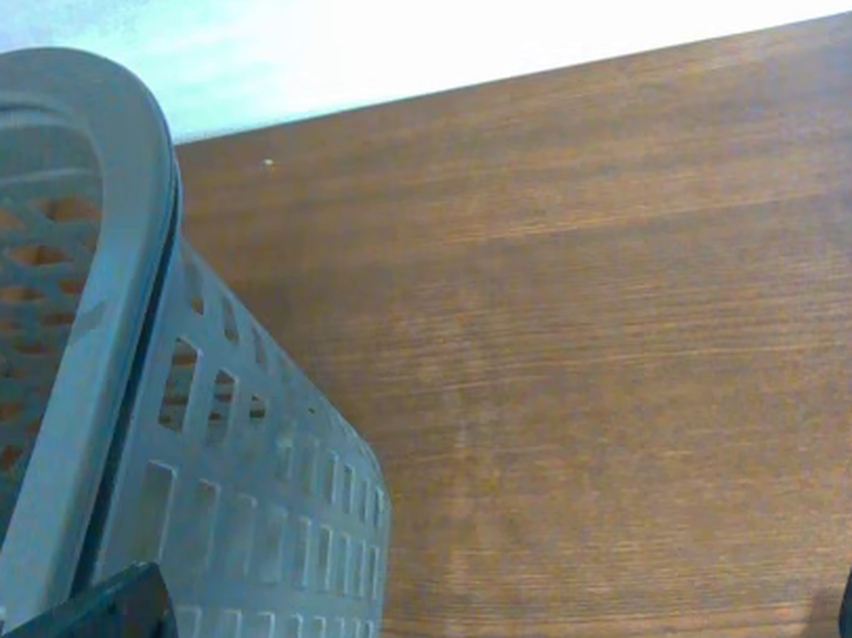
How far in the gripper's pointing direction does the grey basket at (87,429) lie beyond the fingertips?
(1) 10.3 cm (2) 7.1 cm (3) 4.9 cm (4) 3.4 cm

(3)

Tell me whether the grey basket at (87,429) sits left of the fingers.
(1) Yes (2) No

(1)

